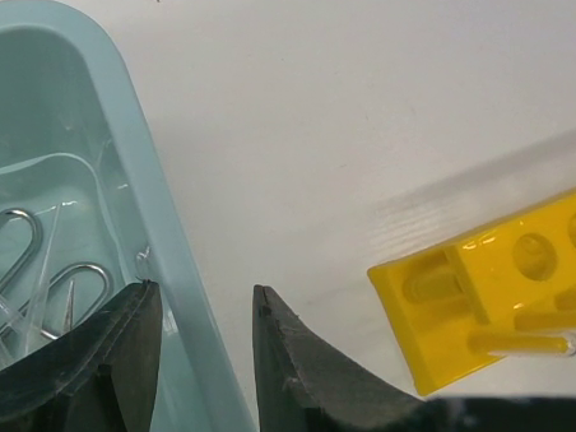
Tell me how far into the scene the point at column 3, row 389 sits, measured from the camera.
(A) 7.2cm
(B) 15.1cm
A
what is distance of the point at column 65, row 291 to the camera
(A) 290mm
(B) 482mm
A
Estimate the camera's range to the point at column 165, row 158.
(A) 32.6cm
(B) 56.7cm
A
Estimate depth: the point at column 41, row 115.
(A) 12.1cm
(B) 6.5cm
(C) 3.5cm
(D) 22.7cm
D
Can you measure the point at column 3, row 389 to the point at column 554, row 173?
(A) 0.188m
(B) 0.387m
B
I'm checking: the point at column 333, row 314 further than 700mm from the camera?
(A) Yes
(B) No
B
